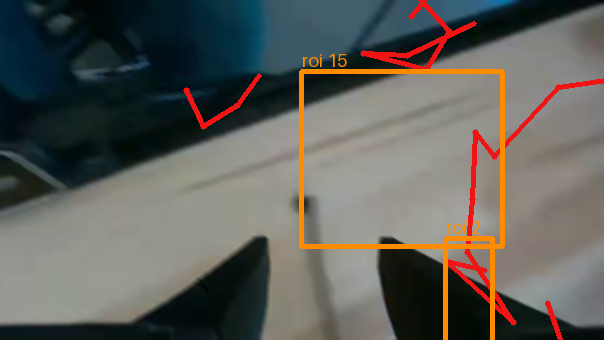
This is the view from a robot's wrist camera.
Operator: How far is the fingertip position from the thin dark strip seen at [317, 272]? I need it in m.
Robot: roughly 0.044 m
